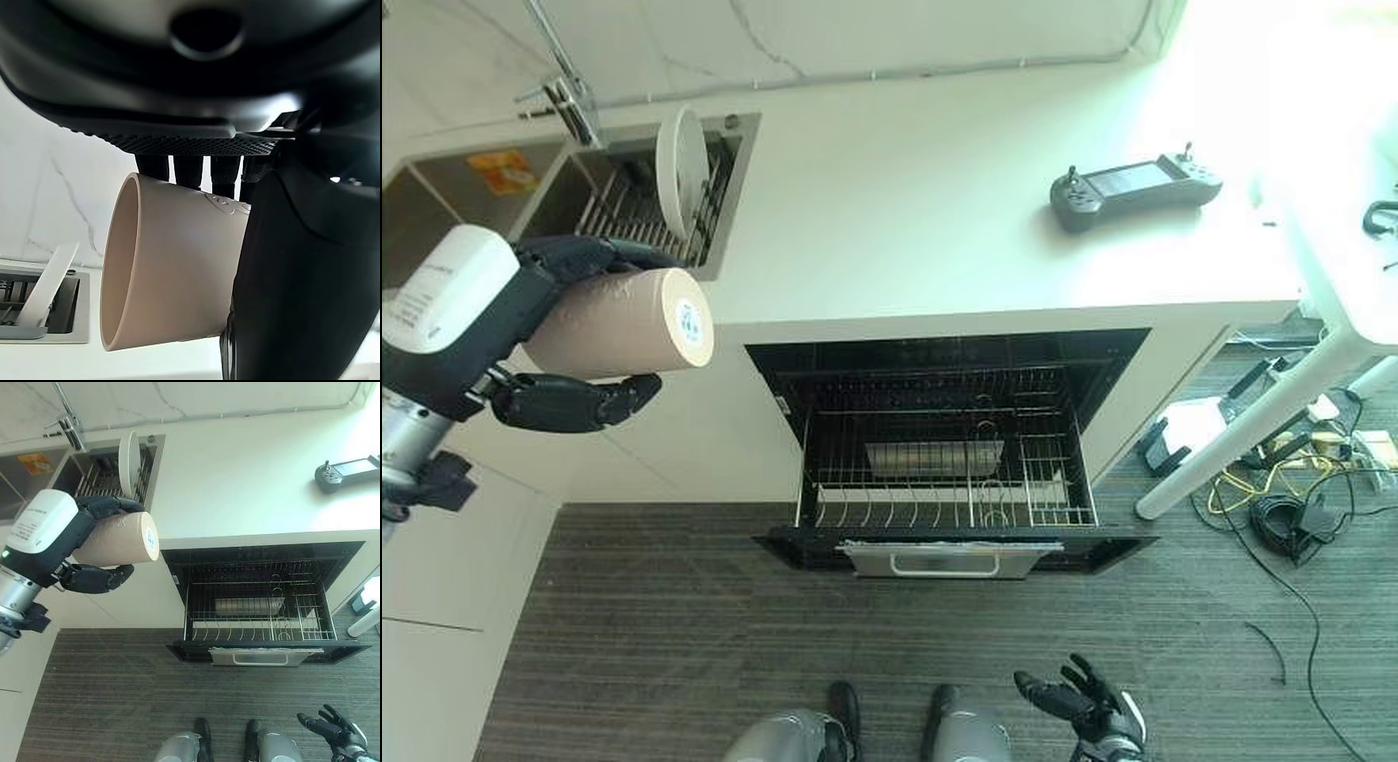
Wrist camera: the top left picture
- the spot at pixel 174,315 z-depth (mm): 97
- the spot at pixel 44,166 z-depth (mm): 678
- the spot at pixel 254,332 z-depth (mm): 71
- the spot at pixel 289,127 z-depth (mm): 62
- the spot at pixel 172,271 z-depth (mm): 96
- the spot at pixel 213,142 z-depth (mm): 88
